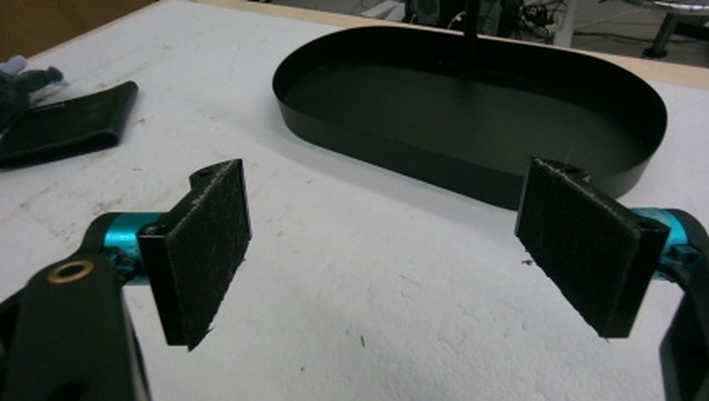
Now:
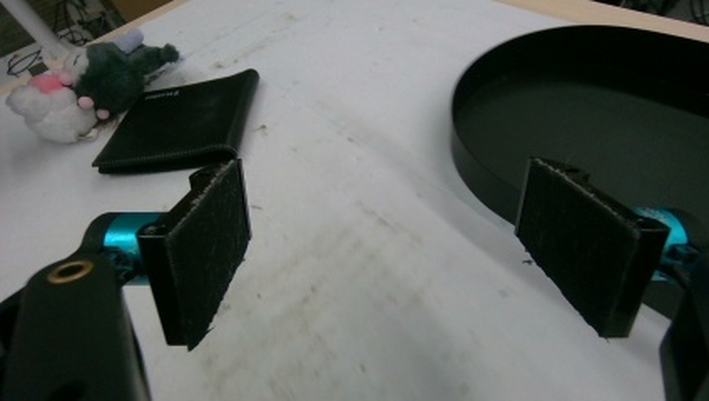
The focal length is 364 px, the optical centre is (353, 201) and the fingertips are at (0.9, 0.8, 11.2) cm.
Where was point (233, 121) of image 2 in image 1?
[115, 115]
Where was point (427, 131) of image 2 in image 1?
[266, 104]
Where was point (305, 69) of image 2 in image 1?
[177, 80]
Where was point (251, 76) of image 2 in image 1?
[131, 86]
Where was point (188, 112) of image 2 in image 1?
[73, 115]
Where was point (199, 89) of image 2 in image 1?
[84, 100]
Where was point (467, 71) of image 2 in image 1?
[284, 62]
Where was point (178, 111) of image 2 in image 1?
[64, 115]
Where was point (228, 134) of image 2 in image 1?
[110, 122]
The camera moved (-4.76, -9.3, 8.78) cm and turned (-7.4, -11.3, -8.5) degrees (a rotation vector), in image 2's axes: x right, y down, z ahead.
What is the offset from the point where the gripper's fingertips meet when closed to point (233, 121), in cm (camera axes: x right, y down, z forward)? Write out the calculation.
Match in image 1: (115, 115)
Lens distortion: small
Without the rotation = (115, 115) rotated by (7.4, 11.3, 8.5) degrees = (216, 47)
Shift in y = 47 - 121 = -74 px
Pixels from centre = 47 - 201 = -154 px
Depth = (focal length * move down - pixels from centre * move ahead) / shift = (364 * (-9.3) - (-154) * 8.78) / (-74) = (-3385.2 - (-1352.12)) / (-74) = -2033.08 / (-74) = 27.5 cm
Right of the camera = (x - centre x) * depth / focal length = (233 - 353) * 27.5 / 364 = -9.1 cm
Down from the camera = (y - centre y) * depth / focal length = (121 - 201) * 27.5 / 364 = -6.0 cm
Offset = (right, down, depth) - fingertips = (-9.1, -6.0, 27.5) - (0.9, 0.8, 11.2) = (-10.0, -6.8, 16.3) cm
Between the fingers? no
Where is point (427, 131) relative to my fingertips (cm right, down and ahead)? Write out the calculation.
Match in image 1: (266, 104)
Lens distortion: small
Without the rotation = (266, 104) rotated by (7.4, 11.3, 8.5) degrees = (356, 48)
Shift in y = 48 - 131 = -83 px
Pixels from centre = 48 - 201 = -153 px
Depth = (focal length * move down - pixels from centre * move ahead) / shift = (364 * (-9.3) - (-153) * 8.78) / (-83) = (-3385.2 - (-1343.34)) / (-83) = -2041.86 / (-83) = 24.6 cm
Right of the camera = (x - centre x) * depth / focal length = (427 - 353) * 24.6 / 364 = 5.0 cm
Down from the camera = (y - centre y) * depth / focal length = (131 - 201) * 24.6 / 364 = -4.7 cm
Offset = (right, down, depth) - fingertips = (5.0, -4.7, 24.6) - (0.9, 0.8, 11.2) = (4.1, -5.5, 13.4) cm
Between the fingers? no
